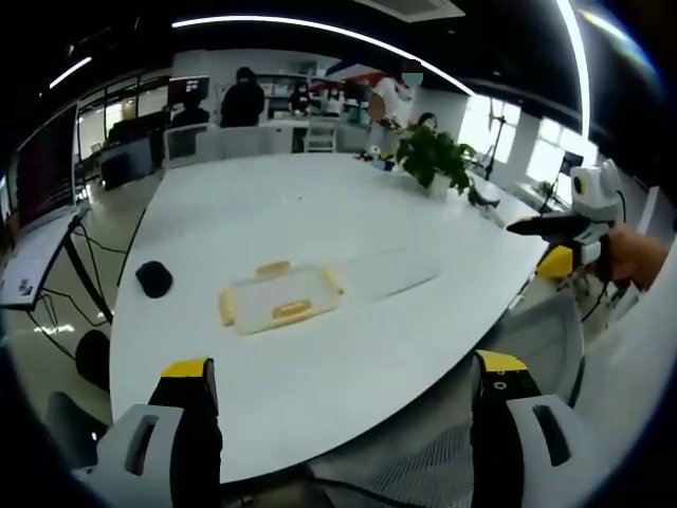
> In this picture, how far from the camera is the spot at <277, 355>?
278 millimetres
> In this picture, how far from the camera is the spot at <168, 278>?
322 millimetres
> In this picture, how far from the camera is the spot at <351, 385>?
259 millimetres
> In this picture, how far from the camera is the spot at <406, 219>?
671 millimetres
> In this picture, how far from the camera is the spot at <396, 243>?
547 millimetres
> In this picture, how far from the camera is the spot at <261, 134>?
1039 millimetres
